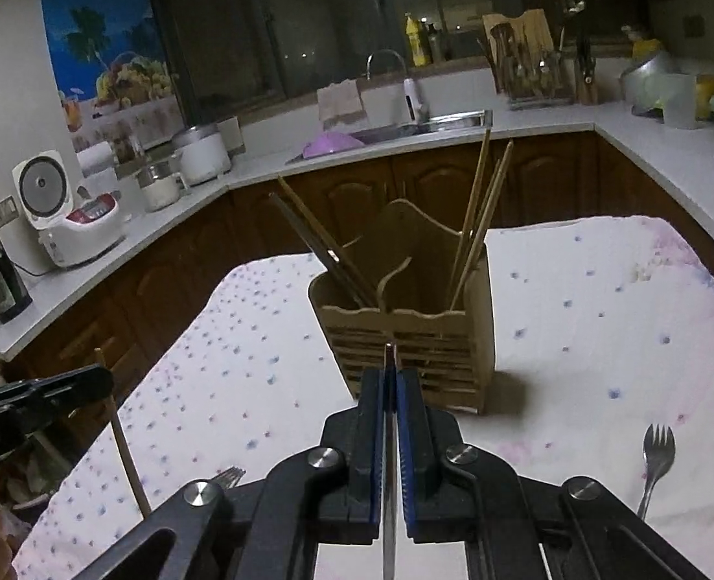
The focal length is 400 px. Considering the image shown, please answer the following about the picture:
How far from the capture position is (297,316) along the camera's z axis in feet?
1.92

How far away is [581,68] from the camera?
1.20 meters

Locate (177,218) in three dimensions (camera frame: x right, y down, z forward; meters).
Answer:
(-0.647, -0.252, 1.321)

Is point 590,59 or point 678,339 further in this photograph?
point 590,59

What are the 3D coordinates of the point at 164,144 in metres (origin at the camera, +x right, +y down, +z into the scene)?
(-1.132, -0.827, 2.027)

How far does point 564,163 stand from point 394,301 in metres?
1.10

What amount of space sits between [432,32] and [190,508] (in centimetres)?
190.6

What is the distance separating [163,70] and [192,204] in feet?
4.24

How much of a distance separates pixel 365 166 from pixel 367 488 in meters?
1.37

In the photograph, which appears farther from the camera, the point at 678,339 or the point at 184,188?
the point at 184,188

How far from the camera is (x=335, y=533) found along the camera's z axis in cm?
6.7

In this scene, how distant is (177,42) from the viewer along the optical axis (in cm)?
197.4

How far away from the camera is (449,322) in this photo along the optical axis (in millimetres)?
301

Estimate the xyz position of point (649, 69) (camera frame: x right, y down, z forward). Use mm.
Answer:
(897, -681, 847)

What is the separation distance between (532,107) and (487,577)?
1704 millimetres

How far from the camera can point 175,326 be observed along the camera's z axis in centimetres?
130.3

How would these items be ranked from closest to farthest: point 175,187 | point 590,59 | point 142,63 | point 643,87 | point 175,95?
point 643,87 → point 590,59 → point 175,187 → point 142,63 → point 175,95

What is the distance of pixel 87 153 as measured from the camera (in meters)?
1.46

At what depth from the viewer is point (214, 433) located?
1.350ft

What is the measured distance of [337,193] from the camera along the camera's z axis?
145.0 cm

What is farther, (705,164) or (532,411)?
(705,164)

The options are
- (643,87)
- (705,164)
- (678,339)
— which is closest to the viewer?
(678,339)

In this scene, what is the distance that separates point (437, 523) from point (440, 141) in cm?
129.9
